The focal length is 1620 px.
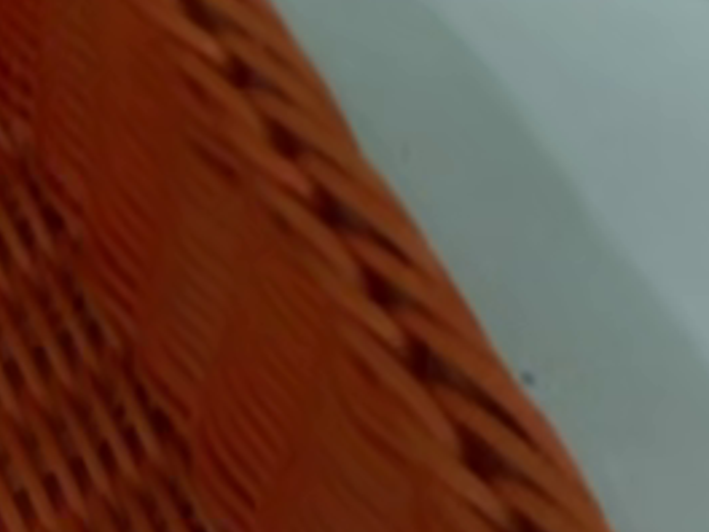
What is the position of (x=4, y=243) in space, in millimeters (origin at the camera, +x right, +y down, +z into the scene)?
(-64, -4, 296)

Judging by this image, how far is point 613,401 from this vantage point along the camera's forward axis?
279 millimetres

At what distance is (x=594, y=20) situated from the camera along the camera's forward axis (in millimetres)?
311

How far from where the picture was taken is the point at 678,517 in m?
0.27

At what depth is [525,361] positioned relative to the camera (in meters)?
0.28

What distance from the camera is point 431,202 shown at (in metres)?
0.30

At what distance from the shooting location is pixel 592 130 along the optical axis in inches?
11.86

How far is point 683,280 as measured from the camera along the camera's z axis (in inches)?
11.26

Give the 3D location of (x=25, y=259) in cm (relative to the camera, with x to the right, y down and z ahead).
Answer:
(-6.0, -0.1, 29.2)

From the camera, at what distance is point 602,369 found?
28.2 centimetres

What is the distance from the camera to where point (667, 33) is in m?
0.31

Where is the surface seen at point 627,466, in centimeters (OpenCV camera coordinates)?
(4.6, 3.4, 27.4)
